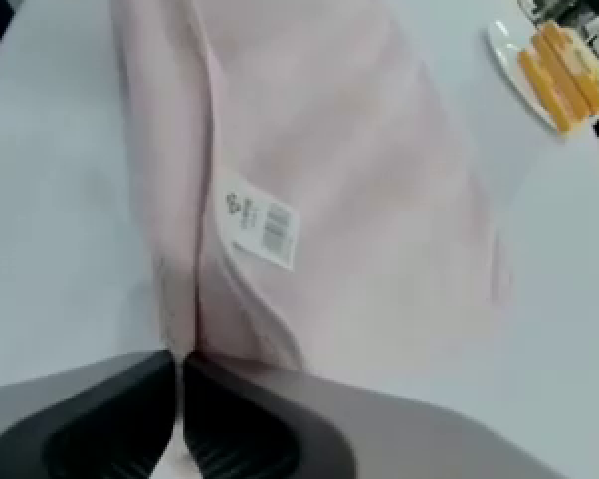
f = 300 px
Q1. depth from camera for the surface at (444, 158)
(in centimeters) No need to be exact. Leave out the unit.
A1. 21

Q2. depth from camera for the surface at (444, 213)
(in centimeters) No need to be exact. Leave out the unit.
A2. 20

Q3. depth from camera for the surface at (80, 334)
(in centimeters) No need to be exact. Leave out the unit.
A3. 12

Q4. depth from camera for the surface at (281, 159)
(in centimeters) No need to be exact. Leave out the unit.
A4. 16

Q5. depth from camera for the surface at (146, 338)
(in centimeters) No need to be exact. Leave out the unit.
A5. 13

